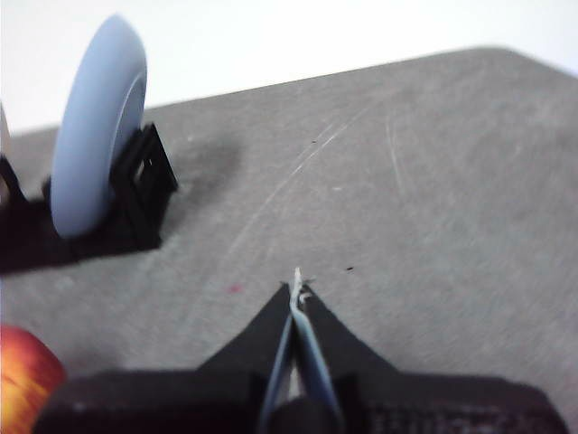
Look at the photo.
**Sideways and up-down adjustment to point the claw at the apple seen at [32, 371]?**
13.6 cm to the left / 7.9 cm down

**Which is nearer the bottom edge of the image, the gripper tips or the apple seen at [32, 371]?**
the apple seen at [32, 371]

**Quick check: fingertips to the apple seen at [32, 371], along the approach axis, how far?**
5.3 cm

